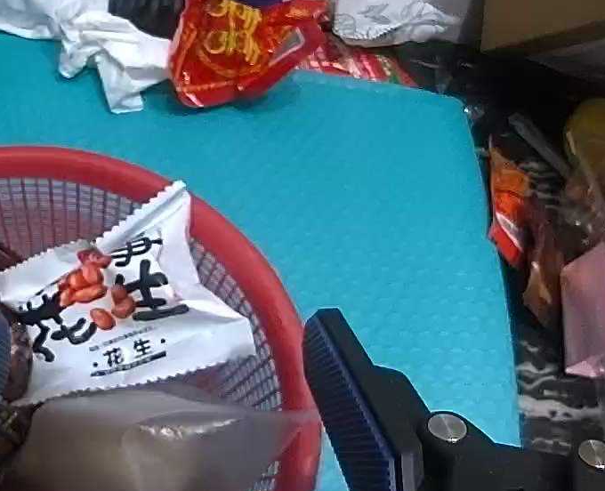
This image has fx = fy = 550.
please estimate depth for point (463, 332)
Answer: approximately 23.1 cm
does point (0, 251) sit closer to the lens than point (570, 20) does
(Y/N)
Answer: Y
From this vantage point, how far off is point (337, 189)?
Answer: approximately 26.3 cm
In terms of distance to the camera, which is greater: point (518, 2) or point (575, 22)?
Answer: point (518, 2)
what depth is point (115, 427) at
Answer: approximately 12.4 cm
